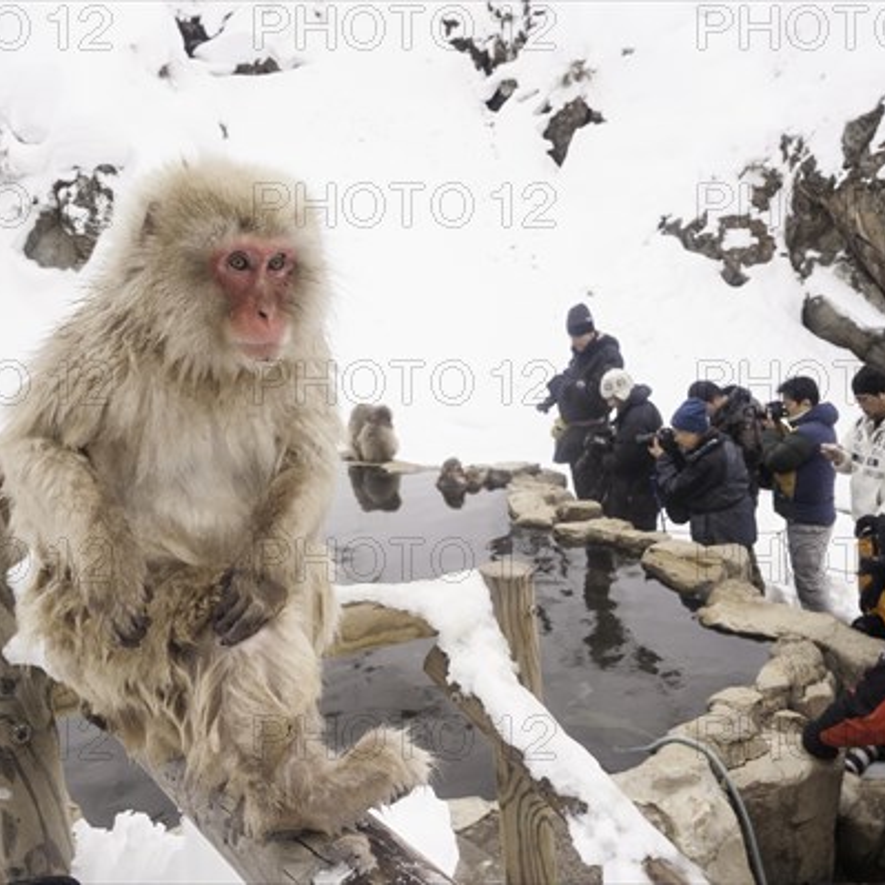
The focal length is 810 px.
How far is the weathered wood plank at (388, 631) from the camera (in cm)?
202.9
